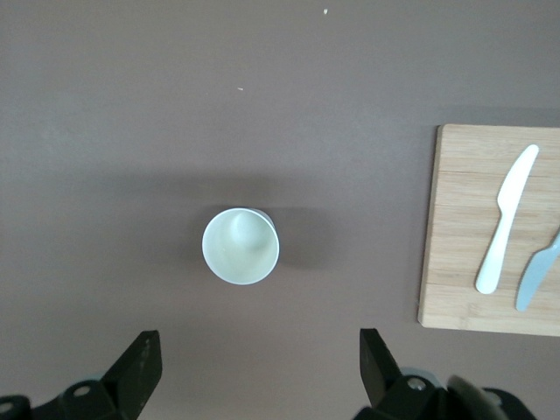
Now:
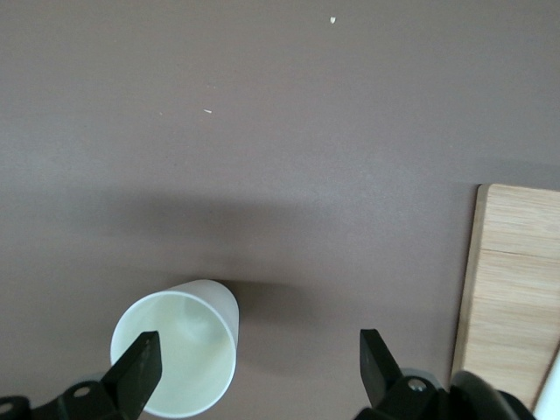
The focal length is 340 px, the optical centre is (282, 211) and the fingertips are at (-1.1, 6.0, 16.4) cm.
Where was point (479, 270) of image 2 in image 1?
[439, 186]
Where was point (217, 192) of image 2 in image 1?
[251, 148]
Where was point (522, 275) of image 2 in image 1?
[469, 186]
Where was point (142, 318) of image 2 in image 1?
[213, 235]
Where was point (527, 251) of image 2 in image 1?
[471, 170]
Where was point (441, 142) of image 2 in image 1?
[410, 96]
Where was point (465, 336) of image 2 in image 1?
[431, 232]
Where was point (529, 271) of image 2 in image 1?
[474, 184]
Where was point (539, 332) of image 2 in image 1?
[481, 225]
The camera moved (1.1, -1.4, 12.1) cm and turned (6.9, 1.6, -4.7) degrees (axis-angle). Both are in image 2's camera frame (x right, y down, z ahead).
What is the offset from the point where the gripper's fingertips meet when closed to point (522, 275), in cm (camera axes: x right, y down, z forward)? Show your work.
Match in image 1: (469, 186)
Lens distortion: small
With the camera's turn undone = (469, 186) rotated by (-6.9, -1.6, 4.7) degrees = (457, 242)
Disparity in x = 457 - 522 = -65 px
Pixels from centre = 457 - 282 = 175 px
Depth = (focal length · move right - pixels from centre · move ahead) / disparity = (340 · 1.1 - 175 · 12.1) / (-65) = (374 - 2117.5) / (-65) = -1743.5 / (-65) = 26.8 cm
Right of the camera ≈ 19.2 cm
Down from the camera ≈ 5.1 cm
Offset = (right, down, depth) - fingertips = (19.2, 5.1, 26.8) - (-1.1, 6.0, 16.4) = (20.3, -0.9, 10.4) cm
Between the fingers? no
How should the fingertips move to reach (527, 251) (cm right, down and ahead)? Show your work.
Match in image 1: (471, 170)
Lens distortion: small
With the camera's turn undone = (471, 170) rotated by (-6.9, -1.6, 4.7) degrees = (459, 226)
Disparity in x = 459 - 527 = -68 px
Pixels from centre = 459 - 282 = 177 px
Depth = (focal length · move right - pixels from centre · move ahead) / disparity = (340 · 1.1 - 177 · 12.1) / (-68) = (374 - 2141.7) / (-68) = -1767.7 / (-68) = 26.0 cm
Right of the camera ≈ 19.0 cm
Down from the camera ≈ 3.1 cm
Offset = (right, down, depth) - fingertips = (19.0, 3.1, 26.0) - (-1.1, 6.0, 16.4) = (20.1, -2.9, 9.6) cm
Between the fingers? no
